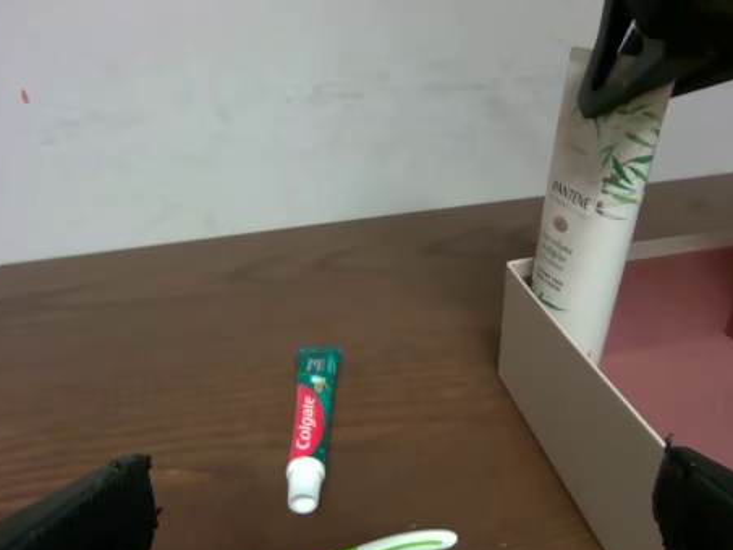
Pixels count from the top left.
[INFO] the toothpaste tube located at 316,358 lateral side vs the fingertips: Left.
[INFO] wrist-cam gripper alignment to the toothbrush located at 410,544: 0.8 cm to the right / 15.4 cm down.
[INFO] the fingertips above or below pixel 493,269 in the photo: Below.
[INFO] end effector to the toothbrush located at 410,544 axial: 10.8 cm.
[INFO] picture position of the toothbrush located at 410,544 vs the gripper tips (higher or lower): Lower.
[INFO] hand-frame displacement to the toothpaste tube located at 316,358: 5.8 cm to the left / 14.1 cm down / 25.5 cm forward.
